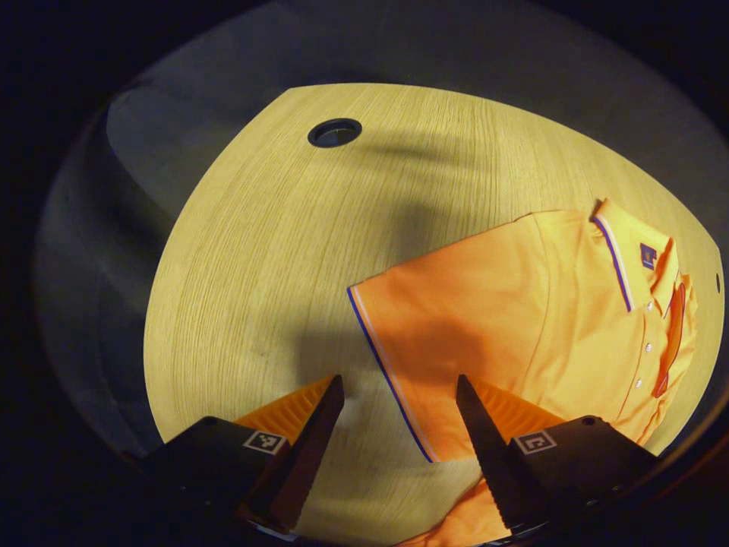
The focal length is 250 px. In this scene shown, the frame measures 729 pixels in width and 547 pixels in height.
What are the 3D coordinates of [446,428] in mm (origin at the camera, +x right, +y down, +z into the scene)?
(50, 115, 122)

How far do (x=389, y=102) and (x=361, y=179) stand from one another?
14.1 centimetres

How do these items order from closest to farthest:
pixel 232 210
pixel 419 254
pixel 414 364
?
pixel 414 364
pixel 419 254
pixel 232 210

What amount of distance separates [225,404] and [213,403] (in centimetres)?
1.6

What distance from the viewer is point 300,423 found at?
0.09m

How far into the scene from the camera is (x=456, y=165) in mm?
180

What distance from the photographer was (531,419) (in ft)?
0.23

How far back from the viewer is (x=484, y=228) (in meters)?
0.16

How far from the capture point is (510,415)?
80mm

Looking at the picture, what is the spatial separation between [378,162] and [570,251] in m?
0.18

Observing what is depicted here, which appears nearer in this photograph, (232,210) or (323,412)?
(323,412)

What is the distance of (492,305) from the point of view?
0.14 metres

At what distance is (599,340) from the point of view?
11.8 cm

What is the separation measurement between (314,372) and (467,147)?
25.0 cm

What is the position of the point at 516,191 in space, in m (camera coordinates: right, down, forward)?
(0.127, -0.082, 0.166)

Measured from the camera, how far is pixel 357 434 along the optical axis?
0.13 m

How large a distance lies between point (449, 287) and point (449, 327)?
0.03 meters

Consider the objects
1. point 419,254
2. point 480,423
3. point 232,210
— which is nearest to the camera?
point 480,423

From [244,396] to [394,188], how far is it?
0.22 meters

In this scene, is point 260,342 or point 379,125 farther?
point 379,125

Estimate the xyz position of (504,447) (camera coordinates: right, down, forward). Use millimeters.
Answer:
(51, 77, 58)

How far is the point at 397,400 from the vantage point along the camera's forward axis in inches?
5.31

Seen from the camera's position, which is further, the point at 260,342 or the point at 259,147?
the point at 259,147
